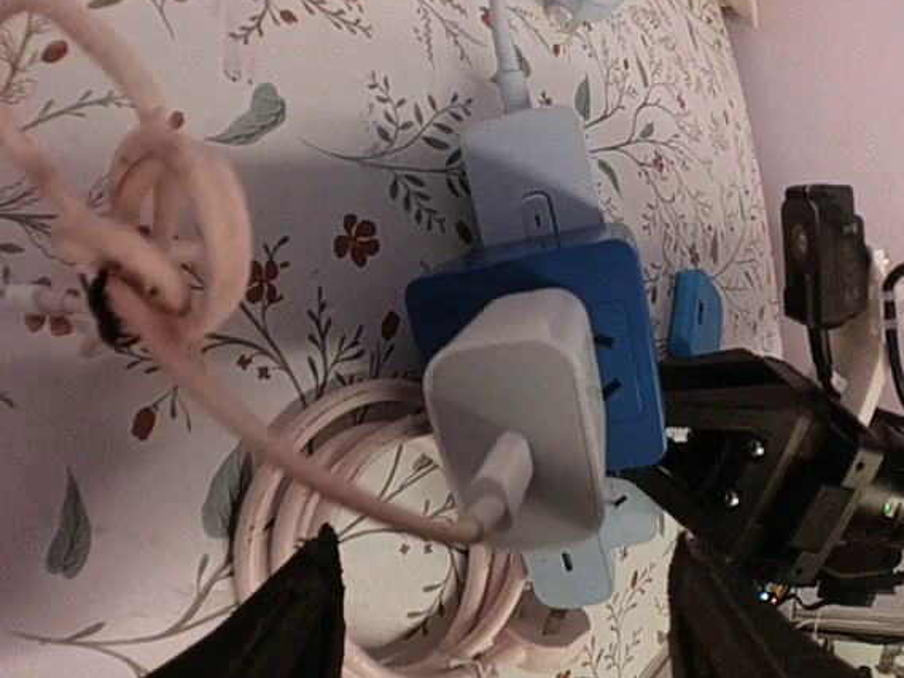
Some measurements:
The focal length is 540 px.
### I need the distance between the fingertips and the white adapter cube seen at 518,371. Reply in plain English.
Straight-line range from the fingertips to the white adapter cube seen at 518,371: 3.9 cm.

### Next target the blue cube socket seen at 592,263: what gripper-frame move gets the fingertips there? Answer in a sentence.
Using the gripper's own axes, the move from the fingertips to the blue cube socket seen at 592,263 is 2.0 cm right, 3.9 cm up and 5.5 cm forward.

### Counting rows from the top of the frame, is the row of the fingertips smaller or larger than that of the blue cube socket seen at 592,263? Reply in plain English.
The row number is larger for the fingertips.

